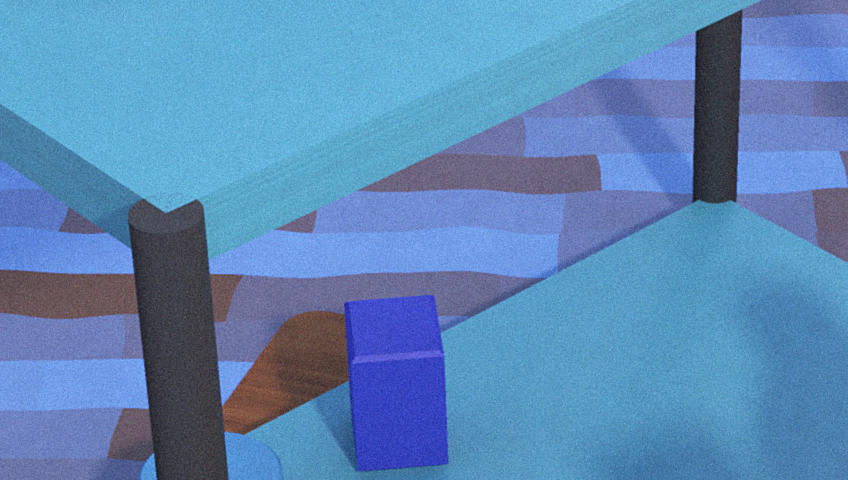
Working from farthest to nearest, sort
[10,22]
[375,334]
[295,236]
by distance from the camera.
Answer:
[295,236] > [375,334] > [10,22]

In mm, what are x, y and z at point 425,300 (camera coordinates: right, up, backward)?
(0, -19, -859)

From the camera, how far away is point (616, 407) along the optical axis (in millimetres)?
882

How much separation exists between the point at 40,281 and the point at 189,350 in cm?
41.0

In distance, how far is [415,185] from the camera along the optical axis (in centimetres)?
102.9

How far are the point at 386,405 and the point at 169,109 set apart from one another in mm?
252

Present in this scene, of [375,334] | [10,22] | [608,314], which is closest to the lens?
[10,22]

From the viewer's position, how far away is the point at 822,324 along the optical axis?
3.006ft

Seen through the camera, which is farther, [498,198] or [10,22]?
[498,198]

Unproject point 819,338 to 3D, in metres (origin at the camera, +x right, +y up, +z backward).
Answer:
(0.129, -0.032, -0.910)

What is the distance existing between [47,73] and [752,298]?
367 millimetres

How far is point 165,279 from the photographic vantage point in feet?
1.88

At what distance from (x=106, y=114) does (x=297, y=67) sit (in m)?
0.04

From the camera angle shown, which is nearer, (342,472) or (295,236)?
(342,472)

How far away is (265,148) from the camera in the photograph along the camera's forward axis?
593 mm

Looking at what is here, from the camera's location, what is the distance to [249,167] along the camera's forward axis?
58.7cm

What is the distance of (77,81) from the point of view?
0.62m

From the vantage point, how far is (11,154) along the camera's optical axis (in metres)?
0.62

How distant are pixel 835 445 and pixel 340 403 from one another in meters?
0.16

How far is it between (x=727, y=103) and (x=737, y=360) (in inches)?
4.11

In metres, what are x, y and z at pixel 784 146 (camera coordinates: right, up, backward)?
(0.135, 0.035, -1.044)

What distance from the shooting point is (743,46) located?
1.11 metres
